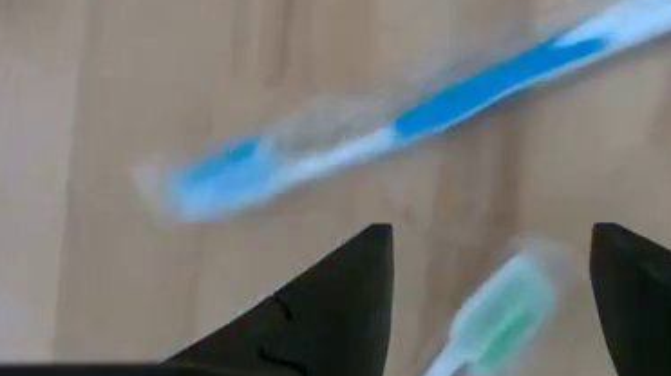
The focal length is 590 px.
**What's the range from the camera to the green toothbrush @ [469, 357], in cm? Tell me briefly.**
The z-distance from the camera to the green toothbrush @ [469, 357] is 15.7 cm.

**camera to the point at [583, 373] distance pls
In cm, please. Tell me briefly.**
The estimated depth of the point at [583, 373] from the camera is 14.9 cm.

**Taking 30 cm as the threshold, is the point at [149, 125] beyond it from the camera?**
No

